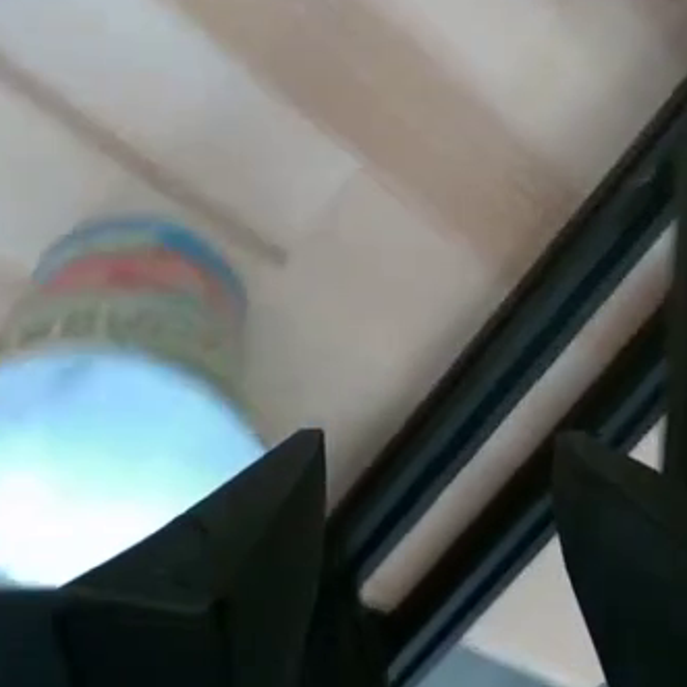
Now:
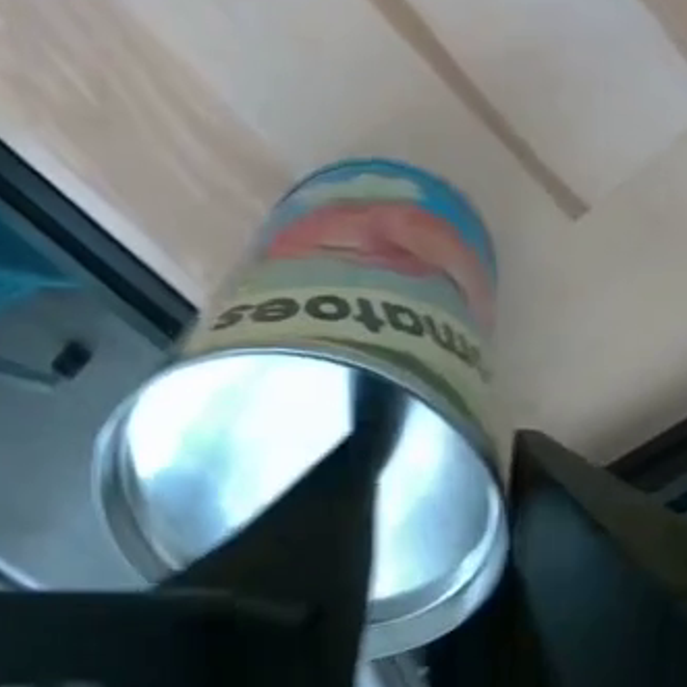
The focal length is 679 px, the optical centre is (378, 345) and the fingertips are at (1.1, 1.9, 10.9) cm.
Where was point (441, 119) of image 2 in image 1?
[141, 202]
